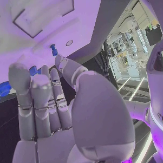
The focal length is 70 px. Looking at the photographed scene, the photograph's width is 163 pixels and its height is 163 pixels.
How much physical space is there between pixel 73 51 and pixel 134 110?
447 millimetres

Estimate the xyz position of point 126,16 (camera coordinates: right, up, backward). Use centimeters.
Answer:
(151.1, 170.3, -186.0)

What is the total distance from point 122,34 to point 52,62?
3.67m

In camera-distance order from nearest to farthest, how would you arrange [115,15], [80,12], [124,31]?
[80,12], [115,15], [124,31]

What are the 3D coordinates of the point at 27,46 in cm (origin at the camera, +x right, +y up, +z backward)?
(-9.8, 5.3, -10.7)

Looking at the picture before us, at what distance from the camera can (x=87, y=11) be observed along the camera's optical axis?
0.12 m

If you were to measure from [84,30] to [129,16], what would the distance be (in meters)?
2.88

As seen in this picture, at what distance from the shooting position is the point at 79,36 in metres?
0.20

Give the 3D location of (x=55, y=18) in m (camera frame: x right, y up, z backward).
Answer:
(-0.032, 0.066, -0.079)

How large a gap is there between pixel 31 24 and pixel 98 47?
1.455 feet

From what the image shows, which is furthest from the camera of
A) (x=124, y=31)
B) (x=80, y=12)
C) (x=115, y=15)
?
(x=124, y=31)

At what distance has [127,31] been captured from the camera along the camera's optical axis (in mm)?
2268

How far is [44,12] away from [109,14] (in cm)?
18.1

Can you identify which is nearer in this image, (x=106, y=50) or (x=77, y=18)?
(x=77, y=18)

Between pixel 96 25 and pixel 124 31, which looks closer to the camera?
pixel 96 25

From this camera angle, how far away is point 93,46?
378mm

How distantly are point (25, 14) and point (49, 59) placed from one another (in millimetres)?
161

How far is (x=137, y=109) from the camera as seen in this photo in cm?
37.6

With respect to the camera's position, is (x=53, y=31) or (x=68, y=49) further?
(x=68, y=49)

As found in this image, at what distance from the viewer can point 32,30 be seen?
71 mm

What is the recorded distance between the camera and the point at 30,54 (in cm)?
13.1

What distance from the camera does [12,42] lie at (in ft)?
0.25

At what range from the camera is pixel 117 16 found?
19.3cm
